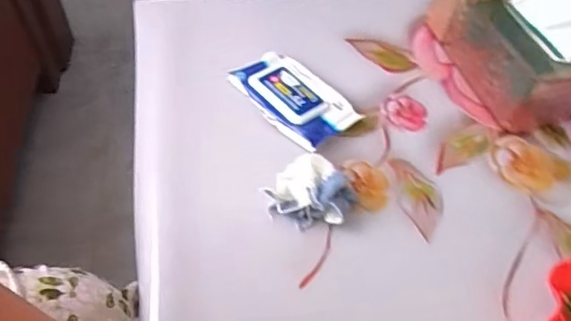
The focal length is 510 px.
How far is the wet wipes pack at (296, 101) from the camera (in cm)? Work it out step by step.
Edges: (257, 59), (335, 137)
Real size: about 13.5 cm
Apparent size = sqrt((335 - 257)^2 + (137 - 59)^2) = 110 px
Distance from the camera = focal length * real size / apparent size = 510 * 13.5 / 110 = 62.6 cm
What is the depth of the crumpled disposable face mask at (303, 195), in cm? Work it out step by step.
Edges: (262, 190), (353, 190)
Real size: about 9.6 cm
Apparent size = 353 - 262 = 91 px
Distance from the camera = focal length * real size / apparent size = 510 * 9.6 / 91 = 53.8 cm
